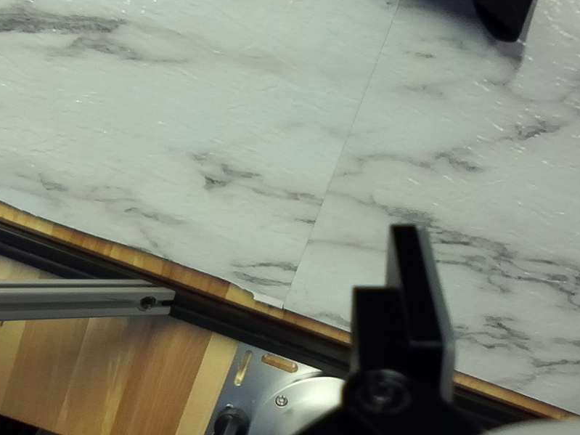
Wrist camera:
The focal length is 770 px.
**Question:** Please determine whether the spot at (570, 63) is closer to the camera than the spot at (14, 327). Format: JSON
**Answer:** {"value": true}

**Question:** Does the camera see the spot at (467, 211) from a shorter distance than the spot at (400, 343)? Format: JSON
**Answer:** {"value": false}

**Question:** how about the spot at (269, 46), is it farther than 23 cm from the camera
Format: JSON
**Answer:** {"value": true}

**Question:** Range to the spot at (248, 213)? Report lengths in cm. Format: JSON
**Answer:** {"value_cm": 55.1}

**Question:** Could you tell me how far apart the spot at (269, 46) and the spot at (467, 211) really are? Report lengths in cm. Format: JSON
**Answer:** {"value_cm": 17.9}

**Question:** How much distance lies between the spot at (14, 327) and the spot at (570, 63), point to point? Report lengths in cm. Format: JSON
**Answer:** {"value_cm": 45.0}

